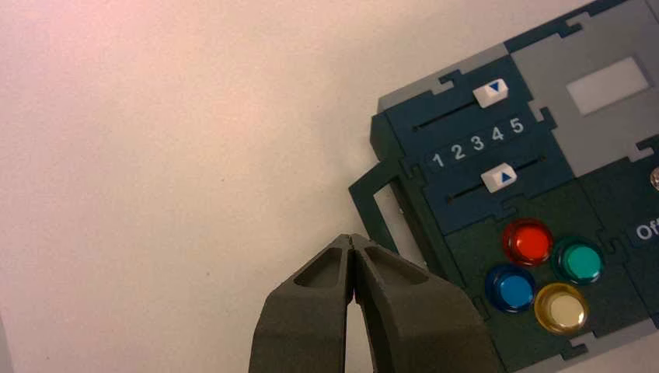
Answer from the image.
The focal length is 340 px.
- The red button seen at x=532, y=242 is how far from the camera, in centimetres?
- That's 22 cm.
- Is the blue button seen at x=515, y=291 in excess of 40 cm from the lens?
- No
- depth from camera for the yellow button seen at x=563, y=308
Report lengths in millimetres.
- I'd say 214 mm.
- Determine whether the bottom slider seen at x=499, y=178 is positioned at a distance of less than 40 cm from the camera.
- Yes
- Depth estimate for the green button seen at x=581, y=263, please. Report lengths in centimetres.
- It's about 21 cm away.
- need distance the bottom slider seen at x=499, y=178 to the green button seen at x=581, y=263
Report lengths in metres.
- About 0.08 m.
